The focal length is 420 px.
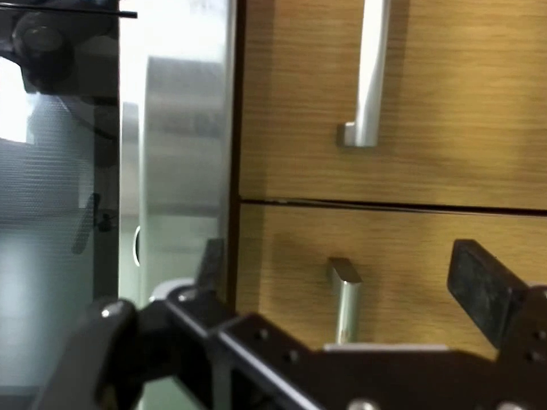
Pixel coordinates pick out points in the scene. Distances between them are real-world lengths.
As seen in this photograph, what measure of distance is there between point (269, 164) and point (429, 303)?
4.23 inches

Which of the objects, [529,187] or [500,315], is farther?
[529,187]

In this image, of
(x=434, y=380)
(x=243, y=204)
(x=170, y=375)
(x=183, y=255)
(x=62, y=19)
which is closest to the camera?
(x=434, y=380)

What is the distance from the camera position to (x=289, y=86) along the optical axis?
192 millimetres

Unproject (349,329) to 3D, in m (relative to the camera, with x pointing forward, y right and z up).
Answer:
(0.179, 0.032, -0.053)

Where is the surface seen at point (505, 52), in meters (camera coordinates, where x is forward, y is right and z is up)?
(0.201, 0.109, 0.072)

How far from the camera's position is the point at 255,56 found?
0.19 m

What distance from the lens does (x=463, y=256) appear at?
15.2cm

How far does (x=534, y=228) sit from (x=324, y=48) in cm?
13.8

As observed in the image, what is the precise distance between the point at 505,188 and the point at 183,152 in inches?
6.23

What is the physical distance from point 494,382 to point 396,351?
2.4 centimetres

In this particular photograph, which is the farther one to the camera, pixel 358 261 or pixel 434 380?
pixel 358 261

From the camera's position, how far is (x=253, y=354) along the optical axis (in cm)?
8.5

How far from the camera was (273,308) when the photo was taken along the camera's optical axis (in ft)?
0.68

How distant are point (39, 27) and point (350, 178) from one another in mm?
305

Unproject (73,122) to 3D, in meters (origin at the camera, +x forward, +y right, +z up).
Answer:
(0.355, -0.173, 0.071)

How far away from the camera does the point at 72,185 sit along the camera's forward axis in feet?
1.18

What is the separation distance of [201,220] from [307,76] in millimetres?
82

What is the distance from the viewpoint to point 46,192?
35.8 centimetres

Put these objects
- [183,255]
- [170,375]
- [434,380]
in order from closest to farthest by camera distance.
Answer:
1. [434,380]
2. [170,375]
3. [183,255]

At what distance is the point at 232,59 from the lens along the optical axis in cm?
16.3

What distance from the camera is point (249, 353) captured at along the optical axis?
85mm

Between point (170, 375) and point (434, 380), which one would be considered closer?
point (434, 380)
